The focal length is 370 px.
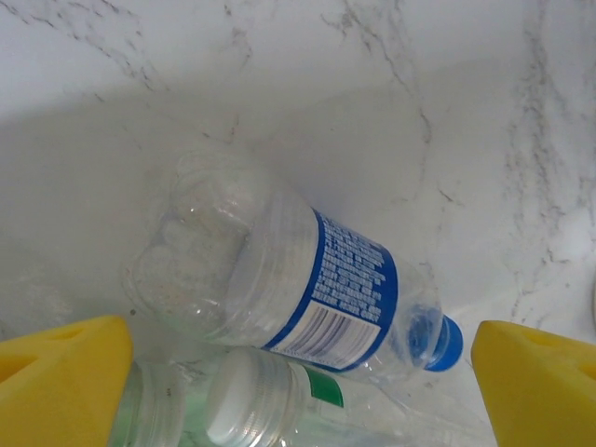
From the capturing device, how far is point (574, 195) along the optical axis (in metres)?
0.237

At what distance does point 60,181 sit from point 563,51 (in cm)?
25.7

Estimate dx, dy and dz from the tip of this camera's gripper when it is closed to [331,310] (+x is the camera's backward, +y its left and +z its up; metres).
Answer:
(-0.024, -0.011, 0.001)

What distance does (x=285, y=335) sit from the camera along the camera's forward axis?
4.59 inches

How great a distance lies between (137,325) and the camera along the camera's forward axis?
15.7 centimetres

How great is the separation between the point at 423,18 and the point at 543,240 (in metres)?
0.167

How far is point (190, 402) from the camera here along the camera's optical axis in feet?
0.581

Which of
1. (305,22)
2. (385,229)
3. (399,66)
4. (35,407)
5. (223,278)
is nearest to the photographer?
(35,407)

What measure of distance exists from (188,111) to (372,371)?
0.122 meters

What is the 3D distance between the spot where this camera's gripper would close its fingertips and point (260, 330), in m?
0.024

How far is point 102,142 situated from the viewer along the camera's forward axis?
13.3 cm

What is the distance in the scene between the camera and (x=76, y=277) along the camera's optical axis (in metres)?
0.143

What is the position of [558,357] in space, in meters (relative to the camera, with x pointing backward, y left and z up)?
(-0.071, -0.051, -0.026)

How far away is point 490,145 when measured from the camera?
0.200 meters

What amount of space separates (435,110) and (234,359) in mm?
152

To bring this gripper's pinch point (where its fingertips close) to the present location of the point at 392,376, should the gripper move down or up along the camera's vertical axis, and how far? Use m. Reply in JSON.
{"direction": "down", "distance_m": 0.032}

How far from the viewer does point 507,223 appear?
0.222 metres

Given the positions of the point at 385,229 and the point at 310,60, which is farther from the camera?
the point at 385,229

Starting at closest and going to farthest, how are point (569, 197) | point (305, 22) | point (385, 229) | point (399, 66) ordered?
1. point (305, 22)
2. point (399, 66)
3. point (385, 229)
4. point (569, 197)

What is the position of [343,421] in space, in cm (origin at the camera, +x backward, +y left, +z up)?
(-15.6, -2.0, -8.6)

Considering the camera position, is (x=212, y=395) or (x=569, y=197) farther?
(x=569, y=197)

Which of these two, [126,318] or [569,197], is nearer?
[126,318]

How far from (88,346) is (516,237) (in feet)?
0.782

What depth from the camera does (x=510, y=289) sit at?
0.791 feet

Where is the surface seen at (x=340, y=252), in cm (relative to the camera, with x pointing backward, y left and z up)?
(-12.4, -1.5, -1.0)

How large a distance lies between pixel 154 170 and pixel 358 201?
94 millimetres

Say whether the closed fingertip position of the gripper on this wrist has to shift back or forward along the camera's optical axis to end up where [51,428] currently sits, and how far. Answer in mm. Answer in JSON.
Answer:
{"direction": "back", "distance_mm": 27}
